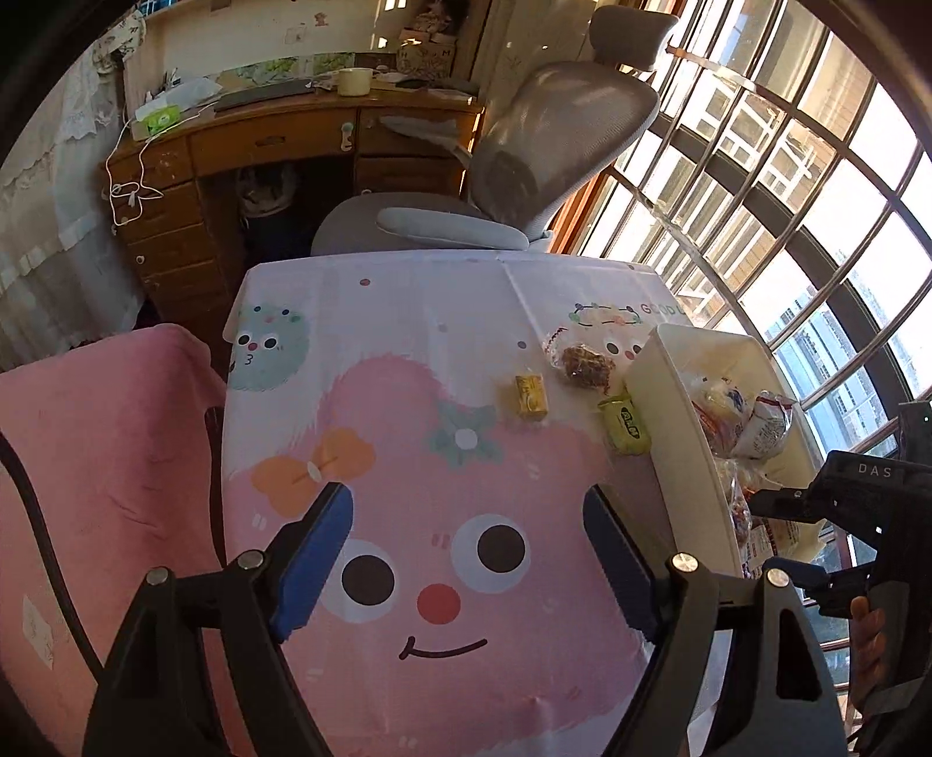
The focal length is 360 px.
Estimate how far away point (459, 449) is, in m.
0.319
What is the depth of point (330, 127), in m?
0.707
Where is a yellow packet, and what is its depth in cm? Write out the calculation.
Location: (529, 396)
Edges: (528, 374), (535, 418)
Size in pixels = sqrt((535 - 528)^2 + (418 - 374)^2) = 45 px
Real size: about 4.5 cm
Distance from the camera = focal length * real size / size in pixels = 360 * 4.5 / 45 = 36.0 cm
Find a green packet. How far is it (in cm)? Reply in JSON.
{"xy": [627, 425], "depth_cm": 34.9}
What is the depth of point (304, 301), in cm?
37.1
